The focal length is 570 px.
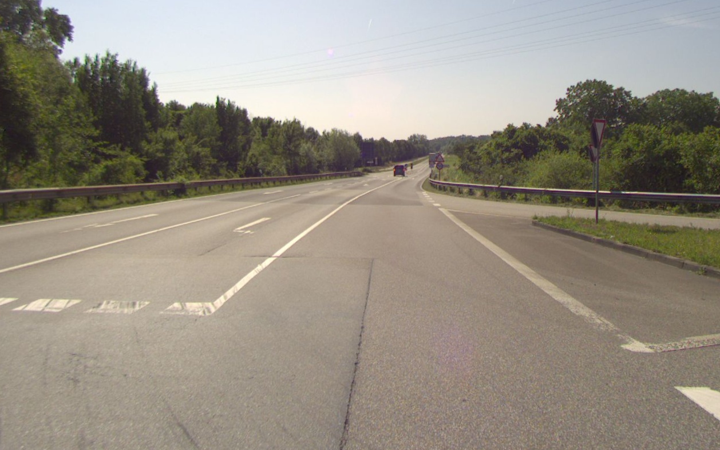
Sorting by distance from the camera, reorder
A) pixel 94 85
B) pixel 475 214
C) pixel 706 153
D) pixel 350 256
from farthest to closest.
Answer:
pixel 94 85
pixel 706 153
pixel 475 214
pixel 350 256

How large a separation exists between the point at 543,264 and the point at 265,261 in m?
4.35

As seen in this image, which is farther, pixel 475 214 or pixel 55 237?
pixel 475 214

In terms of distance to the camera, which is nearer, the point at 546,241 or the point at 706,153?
the point at 546,241

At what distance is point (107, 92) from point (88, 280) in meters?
46.5

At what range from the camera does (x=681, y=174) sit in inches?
1137

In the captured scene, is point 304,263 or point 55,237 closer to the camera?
point 304,263

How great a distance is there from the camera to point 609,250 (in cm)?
1046

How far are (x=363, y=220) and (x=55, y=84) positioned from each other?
38716 millimetres

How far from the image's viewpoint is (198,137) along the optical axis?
6728 cm

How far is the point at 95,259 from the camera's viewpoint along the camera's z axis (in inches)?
350

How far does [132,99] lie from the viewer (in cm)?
4860

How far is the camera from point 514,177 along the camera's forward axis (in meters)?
51.6

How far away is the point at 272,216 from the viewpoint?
57.2 ft

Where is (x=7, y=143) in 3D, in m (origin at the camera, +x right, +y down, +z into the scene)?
(-11.93, -2.67, 19.29)

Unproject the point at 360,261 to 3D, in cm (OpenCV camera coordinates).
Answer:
(1, 55, 913)

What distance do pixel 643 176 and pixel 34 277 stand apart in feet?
97.3

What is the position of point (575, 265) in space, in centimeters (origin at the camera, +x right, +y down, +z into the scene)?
(333, 60, 880)

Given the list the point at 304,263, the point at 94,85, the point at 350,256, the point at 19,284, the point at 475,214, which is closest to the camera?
the point at 19,284

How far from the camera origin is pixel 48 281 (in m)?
7.16

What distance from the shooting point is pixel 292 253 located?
9859 mm

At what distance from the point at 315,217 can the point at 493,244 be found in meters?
7.05

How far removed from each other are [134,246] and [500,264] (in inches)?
258
